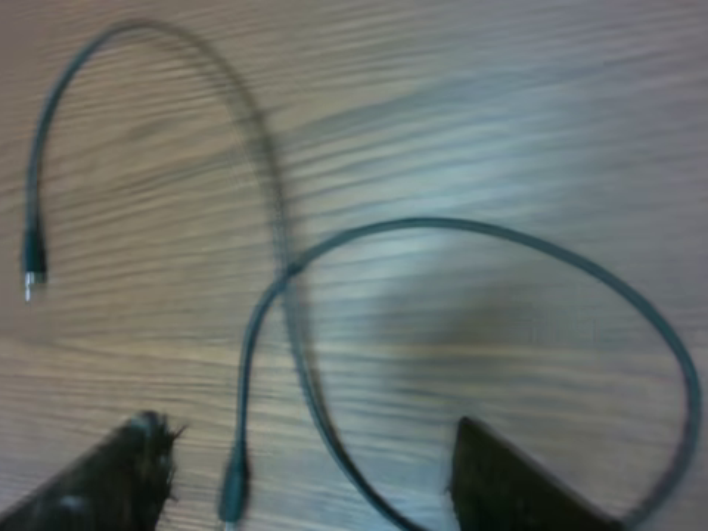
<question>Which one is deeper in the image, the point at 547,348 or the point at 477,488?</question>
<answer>the point at 547,348</answer>
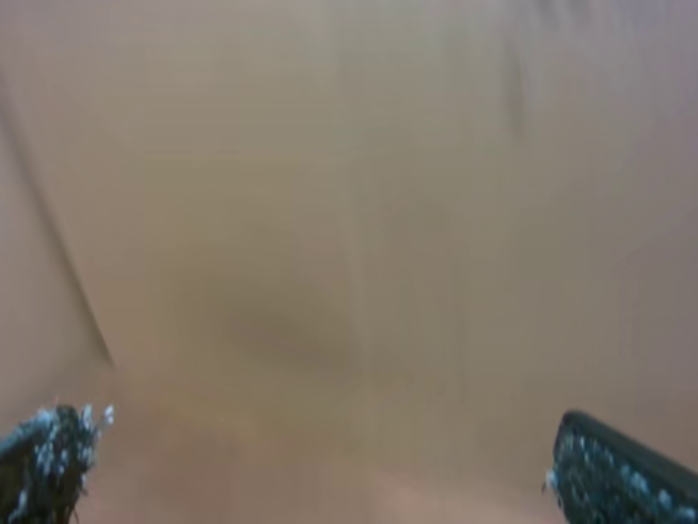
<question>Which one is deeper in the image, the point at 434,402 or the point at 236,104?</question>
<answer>the point at 434,402</answer>
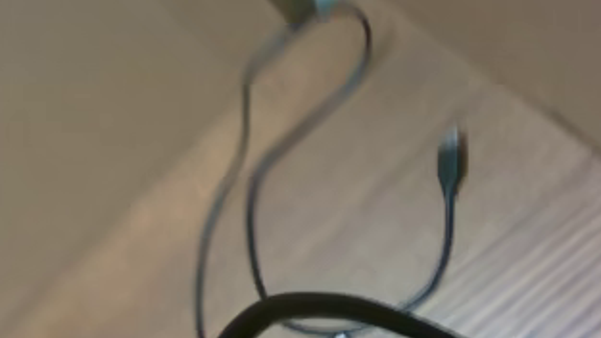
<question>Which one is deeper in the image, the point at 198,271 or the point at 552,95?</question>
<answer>the point at 198,271</answer>
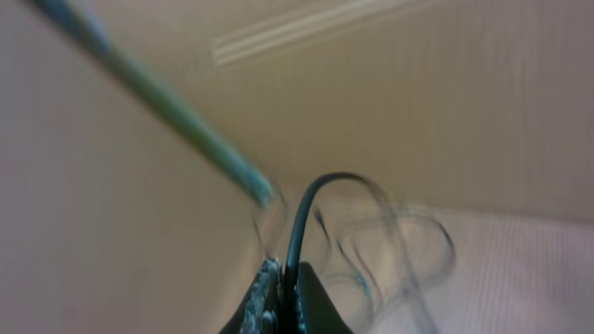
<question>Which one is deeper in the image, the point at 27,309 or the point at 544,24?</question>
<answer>the point at 27,309</answer>
